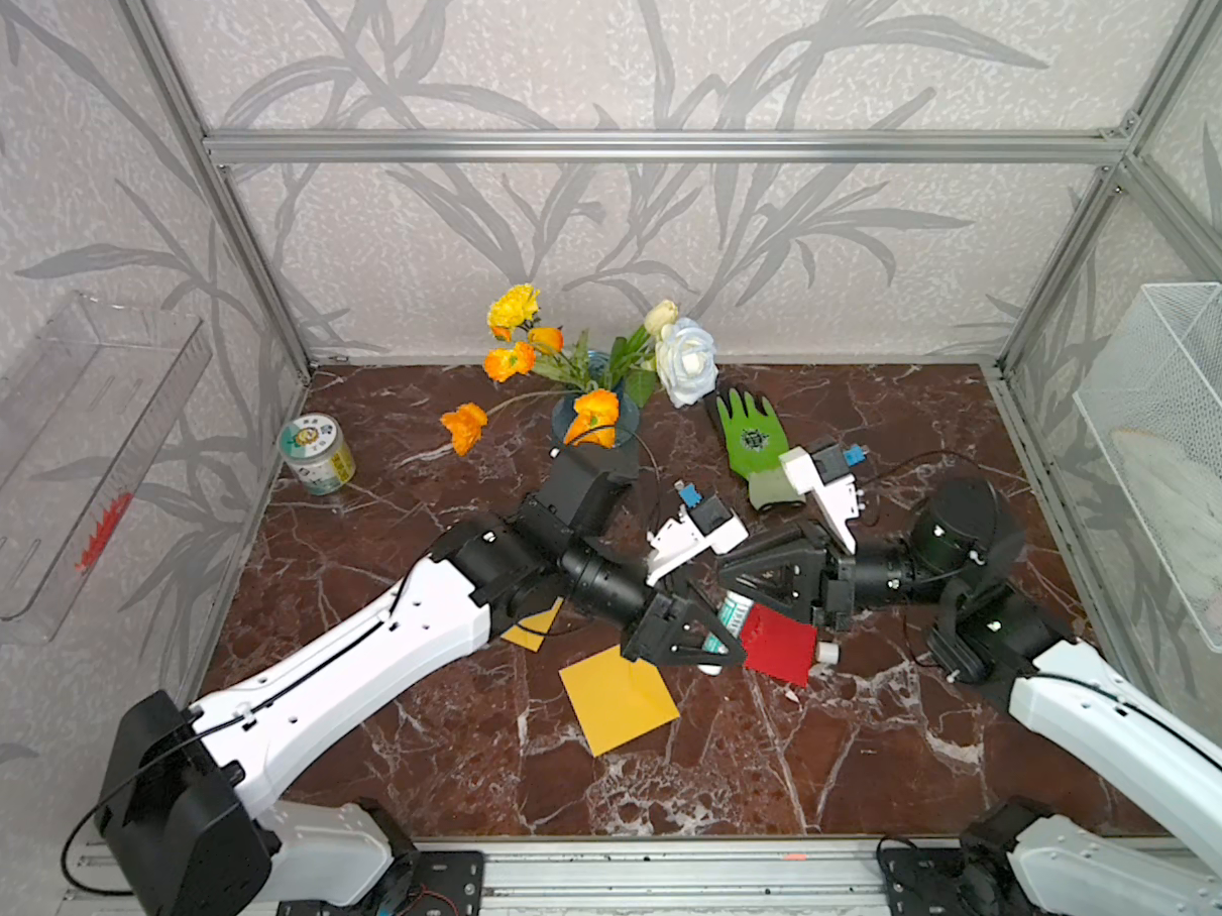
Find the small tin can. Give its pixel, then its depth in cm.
(314, 444), 101.5 cm
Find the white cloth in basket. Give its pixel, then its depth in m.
(1199, 527), 0.776 m
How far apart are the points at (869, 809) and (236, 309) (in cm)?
105.7
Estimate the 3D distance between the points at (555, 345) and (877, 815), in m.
0.625
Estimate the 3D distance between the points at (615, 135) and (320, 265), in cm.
49.6
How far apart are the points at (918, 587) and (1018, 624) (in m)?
0.075
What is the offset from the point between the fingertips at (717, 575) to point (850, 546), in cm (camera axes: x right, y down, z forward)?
10.3, -2.9, -2.8
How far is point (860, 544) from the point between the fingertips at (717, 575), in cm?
11.9
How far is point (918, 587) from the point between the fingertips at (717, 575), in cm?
16.1
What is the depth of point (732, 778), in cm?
82.4
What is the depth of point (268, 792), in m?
0.428
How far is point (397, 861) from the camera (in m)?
0.641
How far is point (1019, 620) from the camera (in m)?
0.570
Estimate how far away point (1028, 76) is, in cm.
91.6
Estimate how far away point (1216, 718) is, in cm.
84.6
